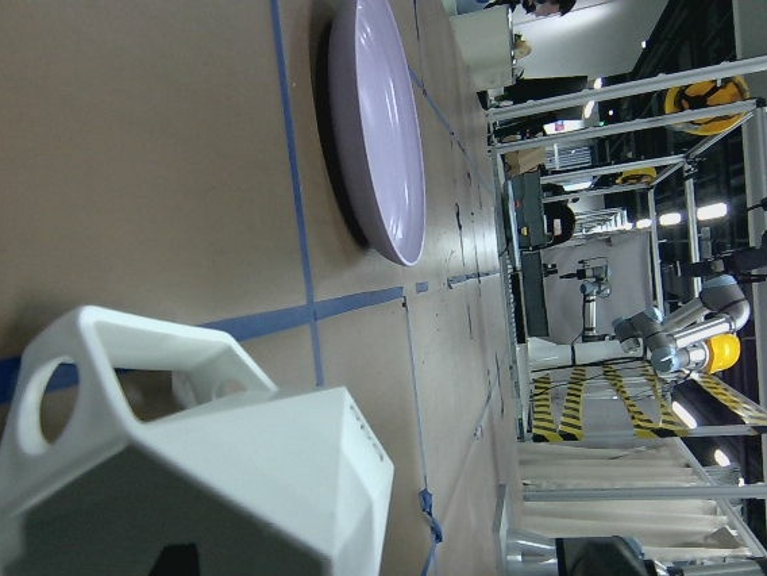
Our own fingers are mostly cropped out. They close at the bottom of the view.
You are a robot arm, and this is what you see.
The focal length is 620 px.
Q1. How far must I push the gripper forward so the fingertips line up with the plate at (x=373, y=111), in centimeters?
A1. 34.8 centimeters

